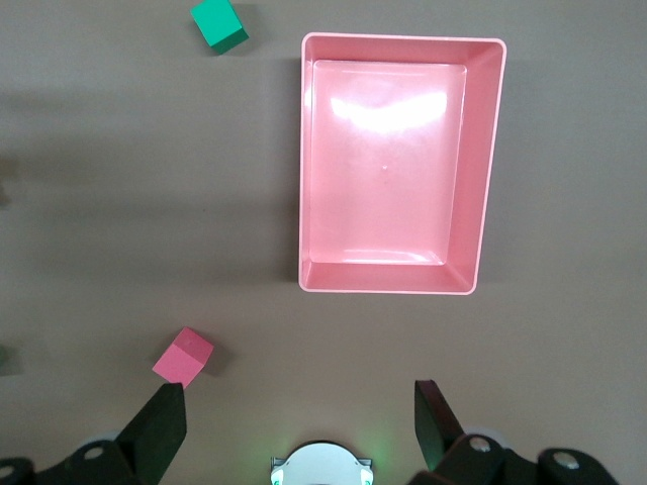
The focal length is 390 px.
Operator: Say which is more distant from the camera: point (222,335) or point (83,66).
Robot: point (222,335)
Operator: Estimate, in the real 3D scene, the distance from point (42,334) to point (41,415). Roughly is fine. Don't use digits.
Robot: six inches
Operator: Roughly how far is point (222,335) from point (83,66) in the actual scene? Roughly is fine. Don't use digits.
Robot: eighteen inches
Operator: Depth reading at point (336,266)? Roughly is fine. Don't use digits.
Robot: twenty-four inches
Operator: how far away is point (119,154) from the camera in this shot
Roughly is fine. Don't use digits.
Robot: twenty-three inches
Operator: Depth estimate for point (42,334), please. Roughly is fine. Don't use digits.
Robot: twenty-six inches
